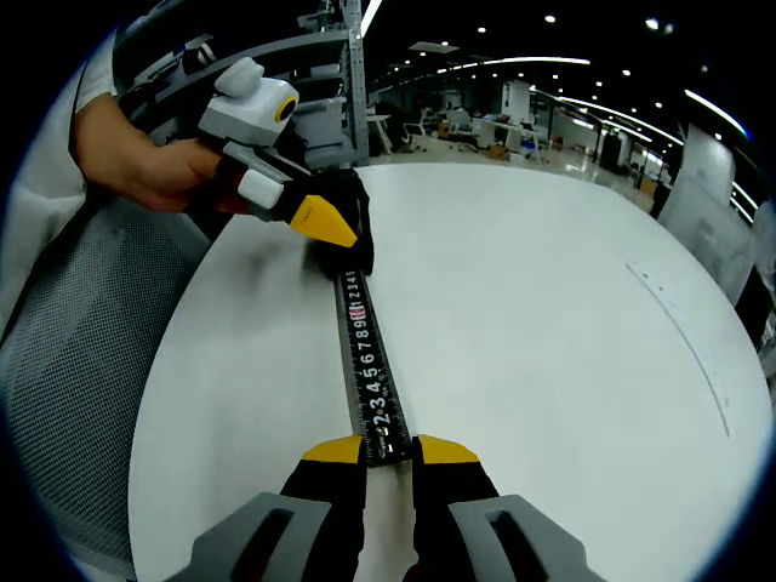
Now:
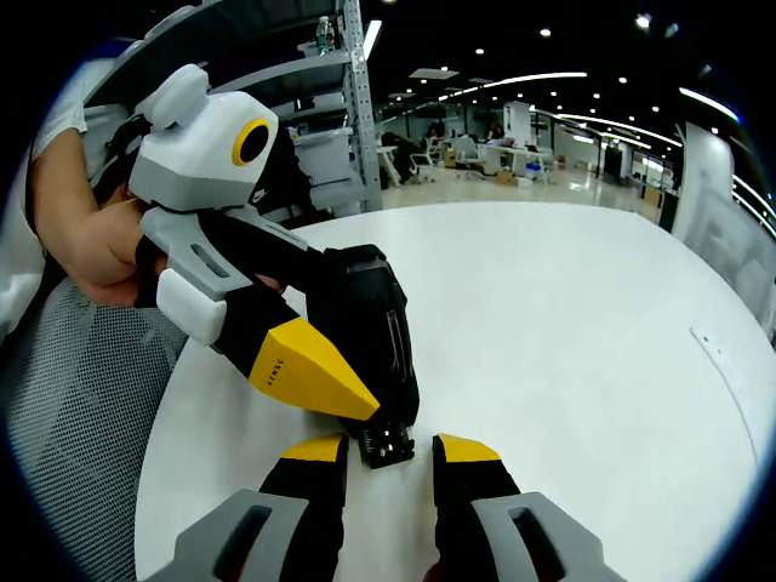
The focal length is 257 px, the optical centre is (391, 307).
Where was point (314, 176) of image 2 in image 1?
[309, 140]
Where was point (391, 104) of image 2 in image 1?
[388, 74]
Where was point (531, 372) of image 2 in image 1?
[460, 259]
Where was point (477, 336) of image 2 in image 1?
[424, 239]
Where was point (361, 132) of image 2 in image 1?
[354, 102]
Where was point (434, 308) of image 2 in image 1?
[396, 224]
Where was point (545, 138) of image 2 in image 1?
[543, 119]
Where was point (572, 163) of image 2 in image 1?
[570, 145]
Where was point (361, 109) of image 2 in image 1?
[355, 82]
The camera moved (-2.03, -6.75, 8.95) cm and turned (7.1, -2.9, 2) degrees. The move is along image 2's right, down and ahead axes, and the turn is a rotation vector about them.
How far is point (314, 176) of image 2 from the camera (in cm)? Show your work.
Same point in image 1: (309, 140)
Lens distortion: too large to triangulate
Depth ~ 110.8 cm
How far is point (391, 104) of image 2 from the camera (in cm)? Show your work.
Same point in image 1: (388, 74)
Lens distortion: too large to triangulate
Depth ~ 453.0 cm
